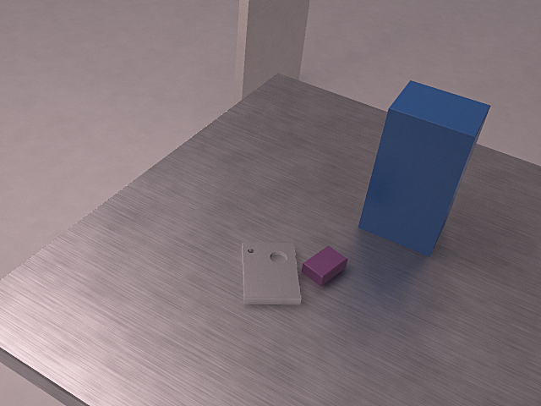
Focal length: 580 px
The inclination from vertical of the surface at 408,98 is 90°.
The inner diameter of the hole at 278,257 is 0.02 m.
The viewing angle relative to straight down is 50°.
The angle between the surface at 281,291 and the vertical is 90°.
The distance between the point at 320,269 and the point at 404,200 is 0.14 m.
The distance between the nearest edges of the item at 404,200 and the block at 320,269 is 0.07 m.
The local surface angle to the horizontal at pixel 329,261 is 0°.
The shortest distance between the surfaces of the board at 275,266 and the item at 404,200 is 0.10 m.
